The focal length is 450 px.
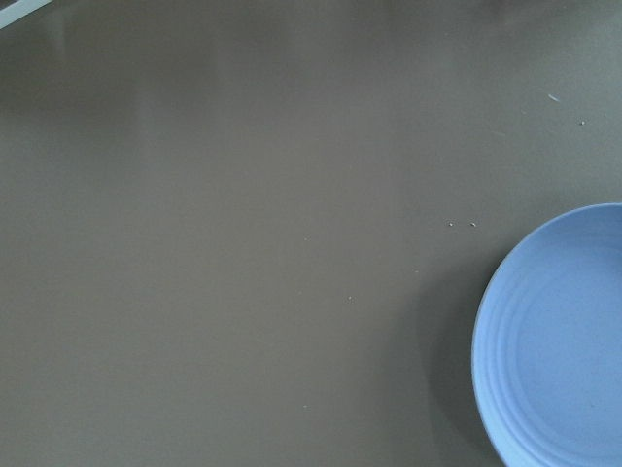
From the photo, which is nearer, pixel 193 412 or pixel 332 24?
pixel 193 412

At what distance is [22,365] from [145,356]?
8.6cm

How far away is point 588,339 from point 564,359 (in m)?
0.025

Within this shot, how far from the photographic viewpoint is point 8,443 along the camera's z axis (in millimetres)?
315

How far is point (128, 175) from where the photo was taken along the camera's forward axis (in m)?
0.339

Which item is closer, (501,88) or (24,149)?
(24,149)

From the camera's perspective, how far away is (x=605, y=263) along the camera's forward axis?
0.345 m

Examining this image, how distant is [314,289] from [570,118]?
0.807ft

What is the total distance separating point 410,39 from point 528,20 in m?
0.100

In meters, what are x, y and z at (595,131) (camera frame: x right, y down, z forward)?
(0.227, -0.084, 0.361)

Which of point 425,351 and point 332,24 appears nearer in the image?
point 425,351

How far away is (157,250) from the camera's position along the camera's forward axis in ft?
1.096

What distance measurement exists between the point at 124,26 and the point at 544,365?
411 millimetres

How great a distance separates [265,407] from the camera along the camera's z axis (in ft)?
1.072

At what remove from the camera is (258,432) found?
12.79 inches

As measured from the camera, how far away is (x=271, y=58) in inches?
13.91

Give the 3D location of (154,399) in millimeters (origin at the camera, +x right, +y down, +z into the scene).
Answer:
(-113, 117, 323)

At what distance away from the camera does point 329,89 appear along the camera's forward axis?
35.3cm

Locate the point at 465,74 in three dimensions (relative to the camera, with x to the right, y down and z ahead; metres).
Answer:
(0.122, -0.129, 0.360)

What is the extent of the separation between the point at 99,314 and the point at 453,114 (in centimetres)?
30.7

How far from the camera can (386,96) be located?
0.355 meters
